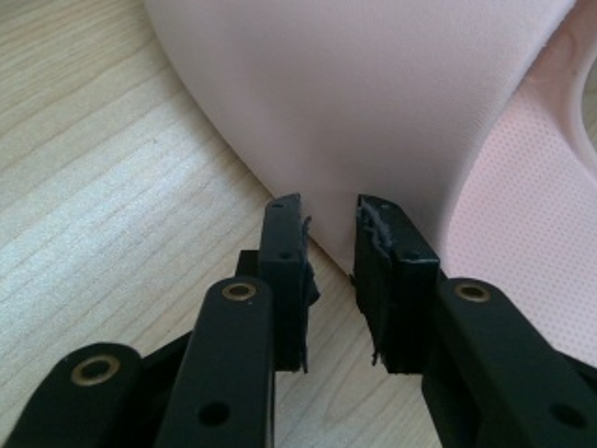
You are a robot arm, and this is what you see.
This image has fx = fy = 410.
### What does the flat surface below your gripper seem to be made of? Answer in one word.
Wood

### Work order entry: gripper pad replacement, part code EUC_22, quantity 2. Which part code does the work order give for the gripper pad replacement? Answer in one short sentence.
The part code is EUC_22.

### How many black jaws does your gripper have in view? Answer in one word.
Two

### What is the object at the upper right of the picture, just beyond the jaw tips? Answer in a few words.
A soft pink item, likely a slipper

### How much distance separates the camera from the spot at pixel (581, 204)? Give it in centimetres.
17.3 centimeters.

